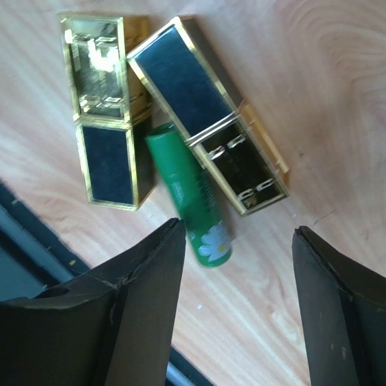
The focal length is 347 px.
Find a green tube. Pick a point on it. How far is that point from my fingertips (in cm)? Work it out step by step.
Where the fingertips would meet: at (236, 231), depth ≈ 14.9 cm
Green tube: at (194, 197), depth ≈ 14.6 cm
Ahead = object depth - fingertip depth = 14.6 - 14.9 = -0.3 cm
Right of the fingertips ≈ -1.8 cm
Down from the fingertips ≈ -1.5 cm
Distance = sqrt(ahead^2 + right^2 + down^2) = sqrt((-0.3)^2 + (-1.8)^2 + (-1.5)^2) = 2.4 cm
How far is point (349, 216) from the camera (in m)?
0.159
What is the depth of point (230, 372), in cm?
22.6
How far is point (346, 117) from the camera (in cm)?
13.8
